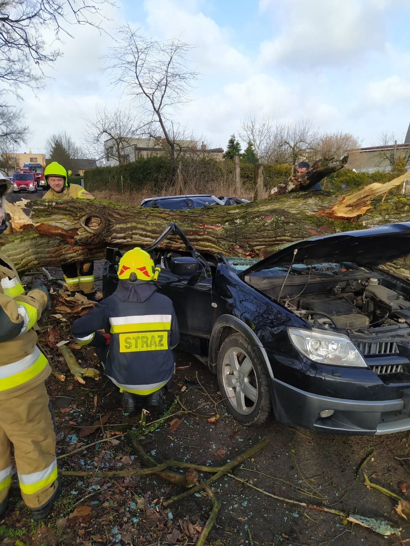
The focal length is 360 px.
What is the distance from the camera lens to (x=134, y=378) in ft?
9.04

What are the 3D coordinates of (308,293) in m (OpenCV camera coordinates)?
(0.97, 0.19, 3.36)

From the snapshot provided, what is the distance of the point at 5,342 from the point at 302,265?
2778mm

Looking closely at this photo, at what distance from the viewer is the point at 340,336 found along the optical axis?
7.45 ft

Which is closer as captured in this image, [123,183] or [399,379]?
[399,379]

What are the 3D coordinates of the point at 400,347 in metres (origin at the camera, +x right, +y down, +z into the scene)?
(1.31, 0.50, 2.39)

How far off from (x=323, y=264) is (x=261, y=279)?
96 cm

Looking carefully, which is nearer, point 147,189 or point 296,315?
point 296,315

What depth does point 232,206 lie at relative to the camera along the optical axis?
5.22 m

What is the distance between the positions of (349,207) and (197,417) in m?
3.24

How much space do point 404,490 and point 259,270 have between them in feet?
5.80

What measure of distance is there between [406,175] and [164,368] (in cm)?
340

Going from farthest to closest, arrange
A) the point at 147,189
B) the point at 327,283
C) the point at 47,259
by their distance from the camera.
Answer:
the point at 147,189
the point at 47,259
the point at 327,283

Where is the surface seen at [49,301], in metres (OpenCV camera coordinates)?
(-0.91, 0.17, 2.10)

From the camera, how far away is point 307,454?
8.38 ft

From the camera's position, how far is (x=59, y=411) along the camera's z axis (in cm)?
305

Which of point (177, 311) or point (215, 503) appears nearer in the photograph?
point (215, 503)

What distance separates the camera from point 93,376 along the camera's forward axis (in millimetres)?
3578

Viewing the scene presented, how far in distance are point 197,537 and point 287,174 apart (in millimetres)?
19982

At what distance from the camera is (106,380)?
356cm

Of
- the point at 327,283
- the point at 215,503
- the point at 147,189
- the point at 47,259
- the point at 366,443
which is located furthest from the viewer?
the point at 147,189

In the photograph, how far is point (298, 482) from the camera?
2.31 metres

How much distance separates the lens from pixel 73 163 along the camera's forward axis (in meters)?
47.5
